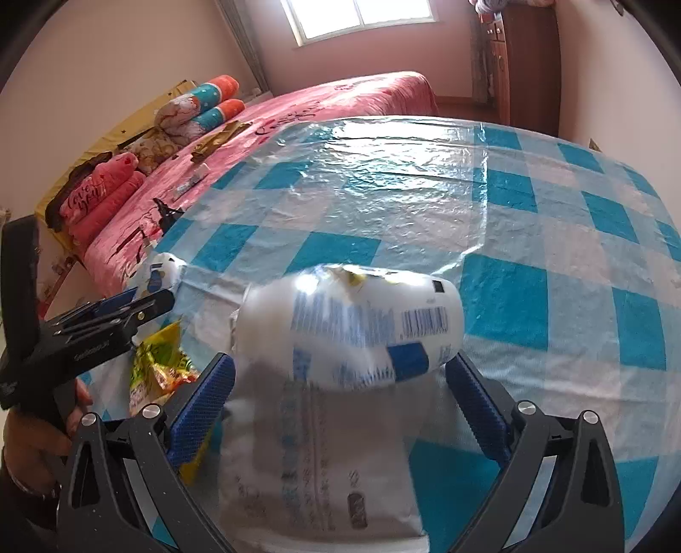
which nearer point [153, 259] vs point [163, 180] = Point [153, 259].
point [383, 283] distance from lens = 103 millimetres.
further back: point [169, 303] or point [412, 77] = Point [412, 77].
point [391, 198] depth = 199 millimetres.
